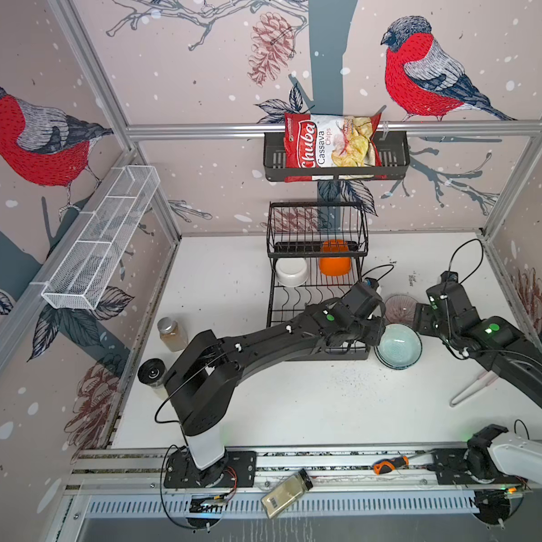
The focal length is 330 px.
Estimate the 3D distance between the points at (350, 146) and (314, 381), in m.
0.639
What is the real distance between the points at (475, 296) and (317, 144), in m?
0.688
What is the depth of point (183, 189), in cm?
112.5
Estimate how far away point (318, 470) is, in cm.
76.0
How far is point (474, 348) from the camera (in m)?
0.543
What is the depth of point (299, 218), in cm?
121.2
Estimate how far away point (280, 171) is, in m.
0.942
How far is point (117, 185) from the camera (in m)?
0.868
